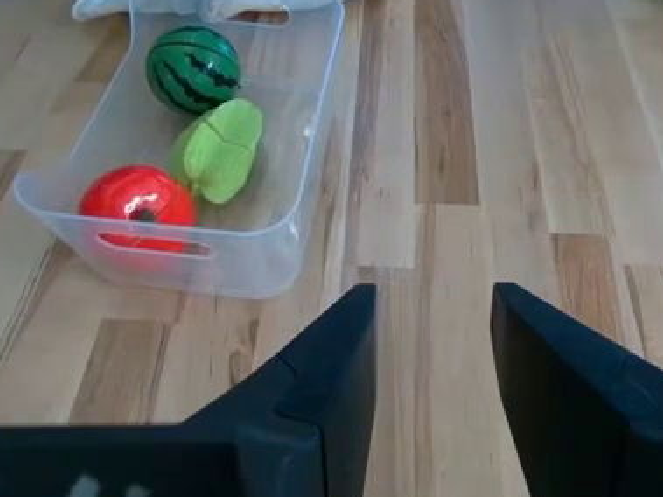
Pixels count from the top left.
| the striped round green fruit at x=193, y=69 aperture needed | 2.3 inches |
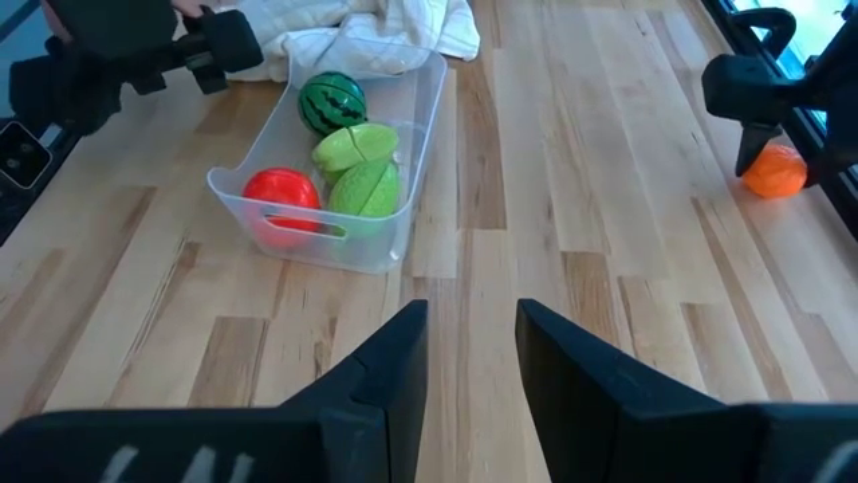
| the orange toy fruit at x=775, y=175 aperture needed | 1.8 inches |
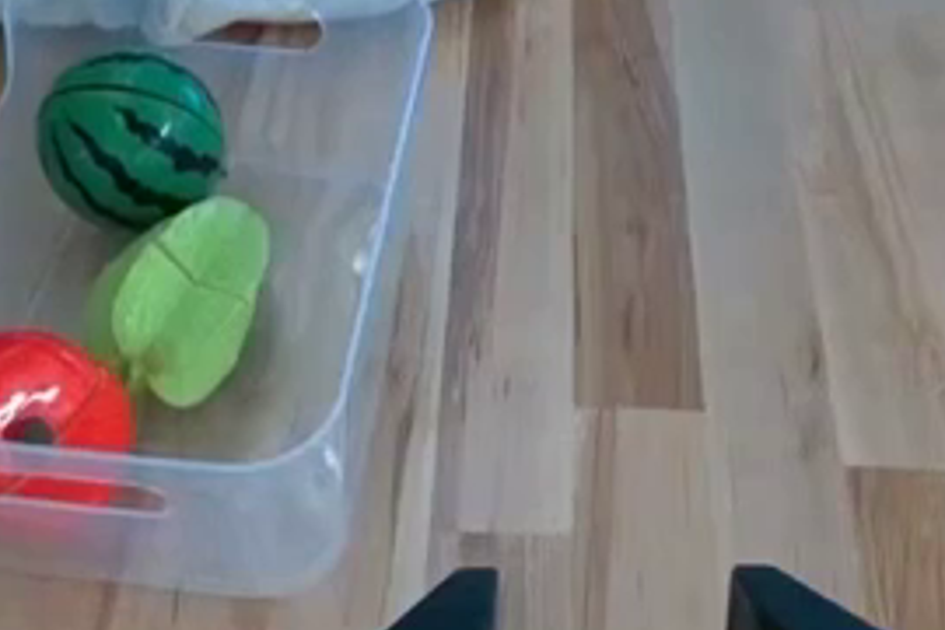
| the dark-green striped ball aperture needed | 2.3 inches |
